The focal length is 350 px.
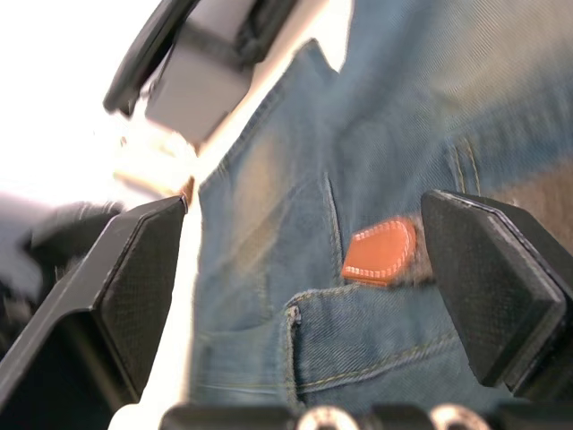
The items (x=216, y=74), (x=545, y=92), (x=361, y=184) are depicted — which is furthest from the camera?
(x=216, y=74)

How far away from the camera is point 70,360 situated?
56mm

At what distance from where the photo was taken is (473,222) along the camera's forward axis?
0.243ft

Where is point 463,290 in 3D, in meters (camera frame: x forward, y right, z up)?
(0.079, 0.040, -0.018)

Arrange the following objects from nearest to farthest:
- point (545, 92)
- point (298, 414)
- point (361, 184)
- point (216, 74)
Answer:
point (298, 414)
point (545, 92)
point (361, 184)
point (216, 74)

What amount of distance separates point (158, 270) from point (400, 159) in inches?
6.22

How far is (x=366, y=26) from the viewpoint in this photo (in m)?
0.270

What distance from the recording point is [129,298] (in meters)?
0.065

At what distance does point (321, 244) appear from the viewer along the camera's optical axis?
9.24 inches

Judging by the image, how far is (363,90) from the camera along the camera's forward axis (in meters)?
0.249

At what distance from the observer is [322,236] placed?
0.237m

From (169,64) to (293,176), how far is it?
0.368m

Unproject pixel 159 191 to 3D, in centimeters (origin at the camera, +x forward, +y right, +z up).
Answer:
(74.8, -26.8, 4.4)

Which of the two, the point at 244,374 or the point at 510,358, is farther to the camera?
the point at 244,374

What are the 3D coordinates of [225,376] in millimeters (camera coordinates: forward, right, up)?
(282, -49, -133)

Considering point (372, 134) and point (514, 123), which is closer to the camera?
point (514, 123)

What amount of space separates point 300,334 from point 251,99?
1.135 feet

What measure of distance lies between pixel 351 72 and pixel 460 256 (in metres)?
0.223

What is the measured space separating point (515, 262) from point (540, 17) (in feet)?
0.503

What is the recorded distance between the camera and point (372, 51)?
0.833ft

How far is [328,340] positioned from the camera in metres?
0.197

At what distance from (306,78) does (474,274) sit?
11.77 inches
